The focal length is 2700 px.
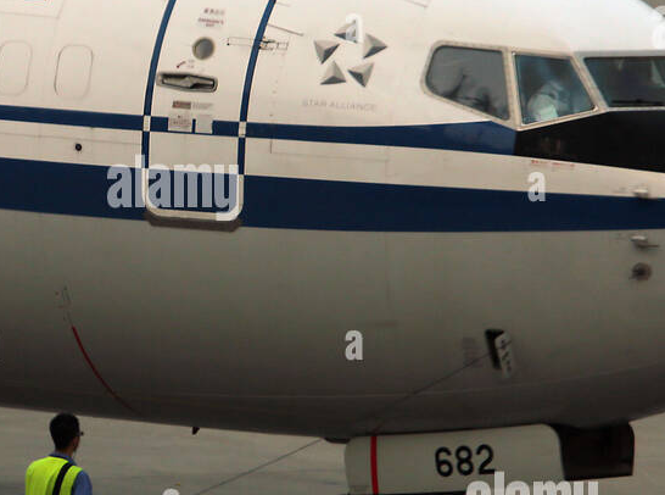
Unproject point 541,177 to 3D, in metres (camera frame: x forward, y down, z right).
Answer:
(19.94, -0.51, 1.53)

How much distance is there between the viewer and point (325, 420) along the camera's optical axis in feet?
68.4

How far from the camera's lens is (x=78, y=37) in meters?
20.7

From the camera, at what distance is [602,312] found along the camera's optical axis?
19.9m

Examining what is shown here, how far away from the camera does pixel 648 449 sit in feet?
94.2

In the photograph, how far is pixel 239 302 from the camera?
66.7ft

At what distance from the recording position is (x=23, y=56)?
20769 millimetres

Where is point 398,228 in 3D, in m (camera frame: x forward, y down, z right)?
(20.02, -0.14, 0.49)

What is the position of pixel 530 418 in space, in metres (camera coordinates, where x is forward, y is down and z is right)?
(20.56, 1.29, 1.49)

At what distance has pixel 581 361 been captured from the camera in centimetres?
2000

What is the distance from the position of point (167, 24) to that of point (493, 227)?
2.95m

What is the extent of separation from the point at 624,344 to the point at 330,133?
8.71 feet

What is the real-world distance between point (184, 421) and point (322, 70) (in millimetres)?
3116

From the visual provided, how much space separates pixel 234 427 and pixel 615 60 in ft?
13.5

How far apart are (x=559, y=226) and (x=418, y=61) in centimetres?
164

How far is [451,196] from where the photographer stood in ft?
65.4

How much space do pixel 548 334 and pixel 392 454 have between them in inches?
69.4

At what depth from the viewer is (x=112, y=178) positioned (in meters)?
20.4
